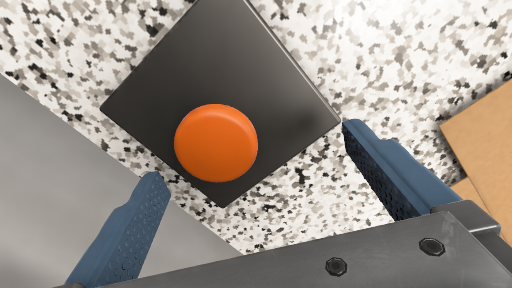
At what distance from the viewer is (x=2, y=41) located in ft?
0.52

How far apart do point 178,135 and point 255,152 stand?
40mm

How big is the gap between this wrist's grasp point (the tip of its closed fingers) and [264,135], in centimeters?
3.5

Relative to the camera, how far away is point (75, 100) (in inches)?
6.99

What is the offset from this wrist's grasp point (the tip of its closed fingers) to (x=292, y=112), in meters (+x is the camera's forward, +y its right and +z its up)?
(0.023, 0.028, 0.032)

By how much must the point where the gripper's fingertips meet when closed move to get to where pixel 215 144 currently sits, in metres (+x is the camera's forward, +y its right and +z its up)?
(-0.023, -0.018, 0.010)

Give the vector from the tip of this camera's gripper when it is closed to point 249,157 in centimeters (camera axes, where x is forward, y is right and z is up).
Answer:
(-1.9, -0.1, 0.3)

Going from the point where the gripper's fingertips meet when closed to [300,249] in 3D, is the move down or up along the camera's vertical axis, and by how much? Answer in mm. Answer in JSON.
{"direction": "down", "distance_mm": 16}

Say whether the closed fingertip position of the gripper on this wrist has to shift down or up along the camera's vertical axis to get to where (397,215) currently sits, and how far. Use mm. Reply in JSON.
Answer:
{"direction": "down", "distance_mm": 17}

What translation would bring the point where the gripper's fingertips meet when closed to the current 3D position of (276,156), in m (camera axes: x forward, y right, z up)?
(0.038, 0.018, 0.001)

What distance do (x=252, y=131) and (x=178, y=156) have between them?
0.04 meters

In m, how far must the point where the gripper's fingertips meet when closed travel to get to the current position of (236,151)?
0.02

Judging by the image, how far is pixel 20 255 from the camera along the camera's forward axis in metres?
0.35

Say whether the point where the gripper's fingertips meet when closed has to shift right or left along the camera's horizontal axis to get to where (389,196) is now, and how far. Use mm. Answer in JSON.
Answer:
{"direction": "right", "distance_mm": 54}

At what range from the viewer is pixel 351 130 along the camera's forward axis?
0.435 ft

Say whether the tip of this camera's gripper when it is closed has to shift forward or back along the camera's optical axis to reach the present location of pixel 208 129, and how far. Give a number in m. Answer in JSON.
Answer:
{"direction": "back", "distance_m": 0.027}

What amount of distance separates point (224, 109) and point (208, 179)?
0.04 meters

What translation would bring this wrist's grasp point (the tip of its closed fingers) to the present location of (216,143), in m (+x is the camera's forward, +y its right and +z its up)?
(-0.023, -0.017, 0.010)

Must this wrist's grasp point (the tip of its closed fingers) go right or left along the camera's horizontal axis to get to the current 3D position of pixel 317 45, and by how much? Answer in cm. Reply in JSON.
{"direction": "right", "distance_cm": 4.3}

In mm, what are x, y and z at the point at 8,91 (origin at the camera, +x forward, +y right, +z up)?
(481, -463, 98)
